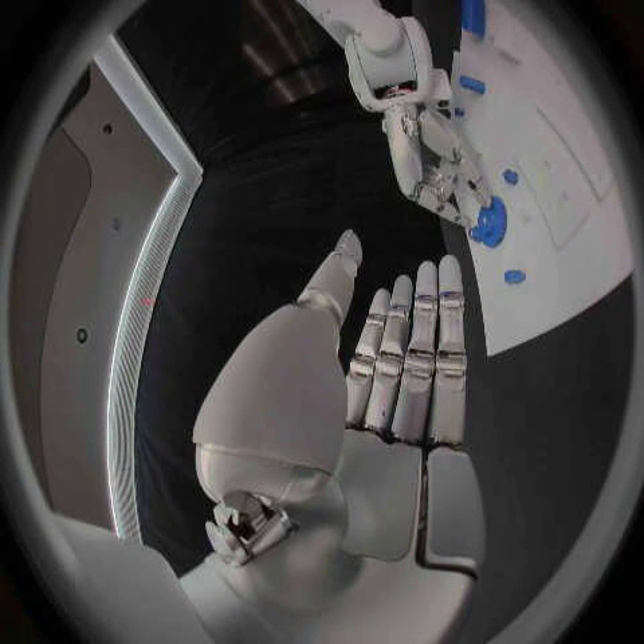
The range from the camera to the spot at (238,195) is 107.0 centimetres.
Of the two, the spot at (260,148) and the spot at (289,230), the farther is the spot at (260,148).
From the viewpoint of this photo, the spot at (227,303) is 83.9 centimetres away.
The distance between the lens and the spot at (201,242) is 105.6 centimetres.
